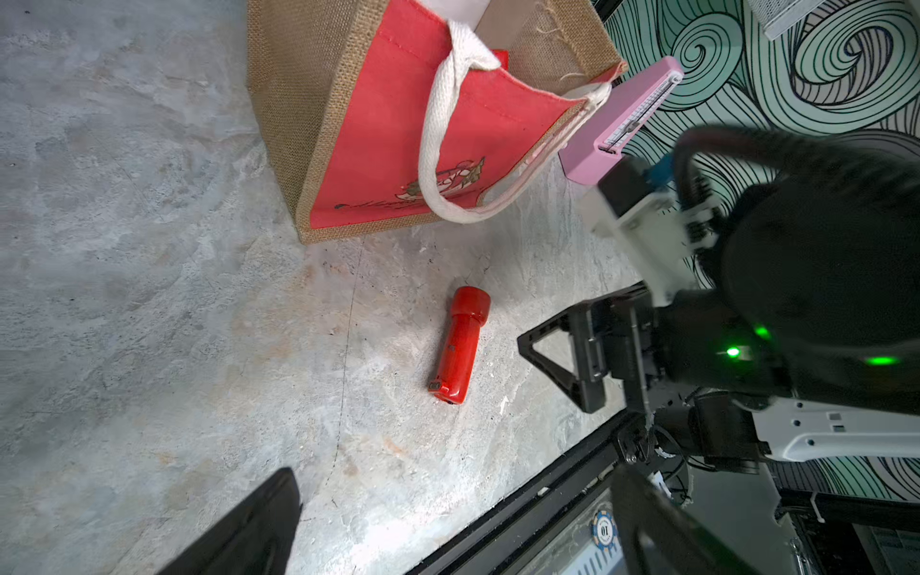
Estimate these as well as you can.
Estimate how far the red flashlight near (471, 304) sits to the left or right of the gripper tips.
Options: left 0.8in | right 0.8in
right 0.8in

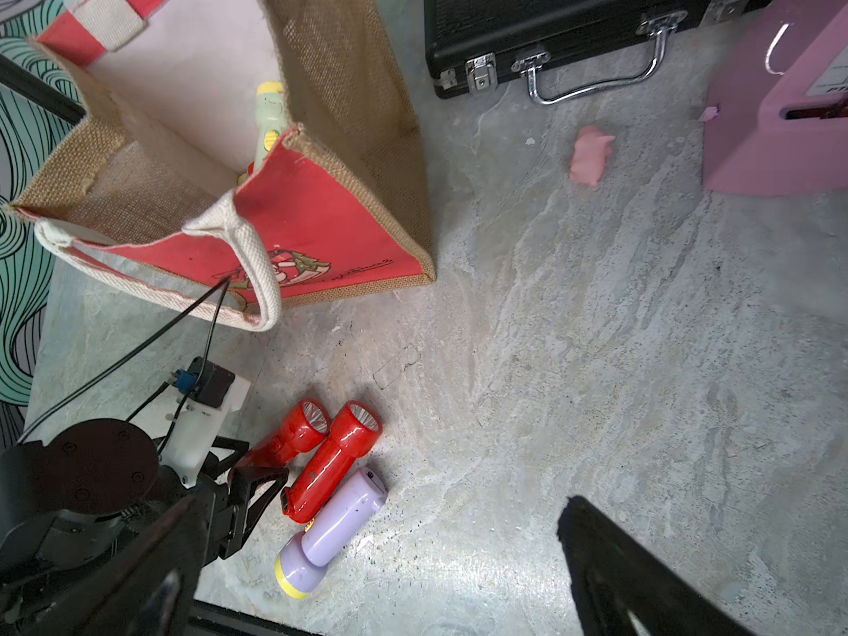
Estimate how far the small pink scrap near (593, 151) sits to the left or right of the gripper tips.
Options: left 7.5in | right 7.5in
right 7.5in

